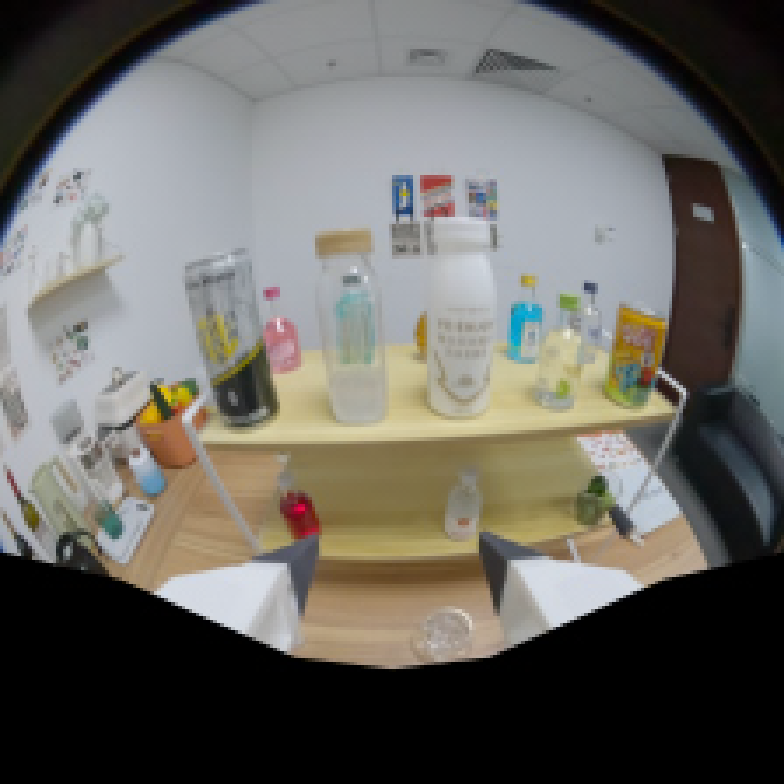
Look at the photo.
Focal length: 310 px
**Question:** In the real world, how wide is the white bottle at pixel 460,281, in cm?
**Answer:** Best guess: 4.7 cm.

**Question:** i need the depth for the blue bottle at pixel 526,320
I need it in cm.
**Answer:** I'd say 30.0 cm.

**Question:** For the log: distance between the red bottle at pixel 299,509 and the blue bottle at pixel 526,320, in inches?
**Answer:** About 12.5 in apart.

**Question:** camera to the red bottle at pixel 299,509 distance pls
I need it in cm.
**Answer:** 30.0 cm.

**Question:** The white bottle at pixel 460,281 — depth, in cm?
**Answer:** About 18.9 cm from the camera.

